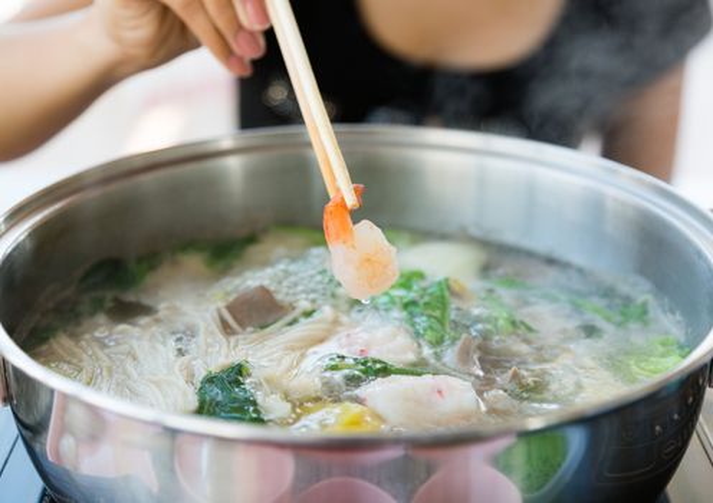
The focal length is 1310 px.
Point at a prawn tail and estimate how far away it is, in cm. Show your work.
Location: (339, 219)
Edges: (331, 245), (355, 184)
Apparent size = sqrt((355 - 331)^2 + (245 - 184)^2) = 66 px
Real size ≈ 2.5 cm
Depth = focal length * real size / apparent size = 1310 * 2.5 / 66 = 49.6 cm
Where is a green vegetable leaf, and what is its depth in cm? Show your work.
Location: (367, 367)
Edges: (325, 362), (427, 372)
Apparent size = sqrt((427 - 325)^2 + (372 - 362)^2) = 102 px
Real size ≈ 4.0 cm
Depth = focal length * real size / apparent size = 1310 * 4.0 / 102 = 51.4 cm
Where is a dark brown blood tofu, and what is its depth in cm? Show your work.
Location: (252, 309)
Edges: (223, 316), (286, 306)
Apparent size = sqrt((286 - 223)^2 + (316 - 306)^2) = 64 px
Real size ≈ 2.8 cm
Depth = focal length * real size / apparent size = 1310 * 2.8 / 64 = 57.3 cm
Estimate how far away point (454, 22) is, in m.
0.851
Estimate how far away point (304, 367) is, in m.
0.521
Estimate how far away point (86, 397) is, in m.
0.416
